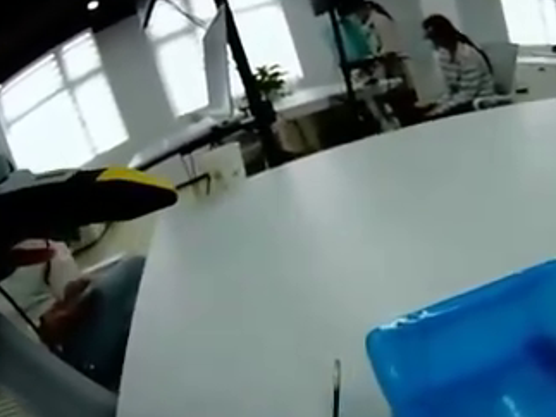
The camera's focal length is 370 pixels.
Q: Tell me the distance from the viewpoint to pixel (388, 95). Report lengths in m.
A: 2.337
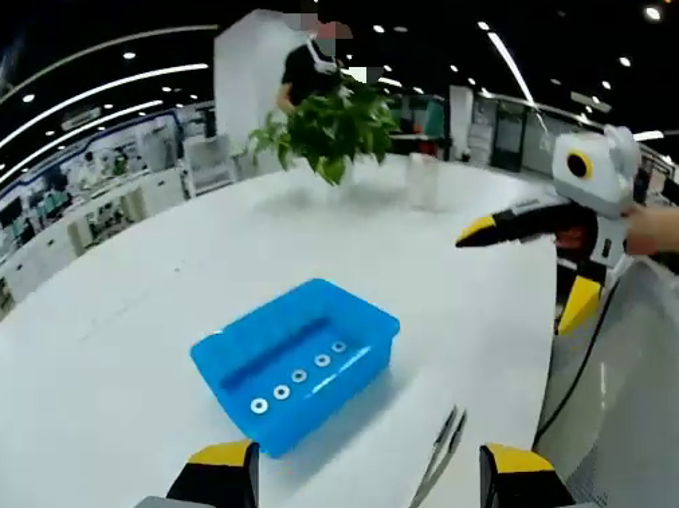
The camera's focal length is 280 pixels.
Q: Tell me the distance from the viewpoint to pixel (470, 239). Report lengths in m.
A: 0.259
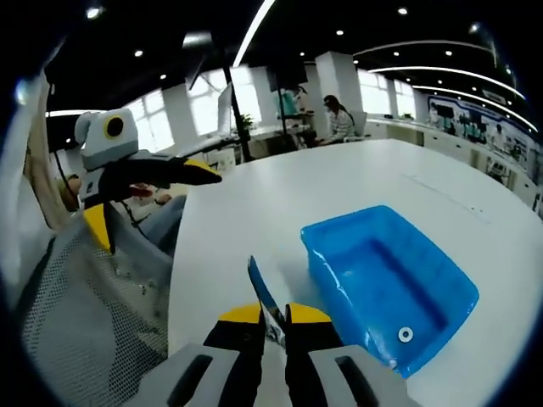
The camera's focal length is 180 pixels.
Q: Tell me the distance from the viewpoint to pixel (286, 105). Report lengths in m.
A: 1.625
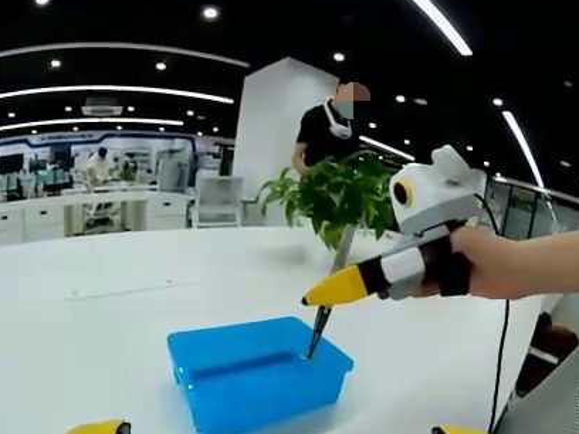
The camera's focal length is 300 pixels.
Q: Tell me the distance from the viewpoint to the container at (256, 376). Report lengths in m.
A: 0.305
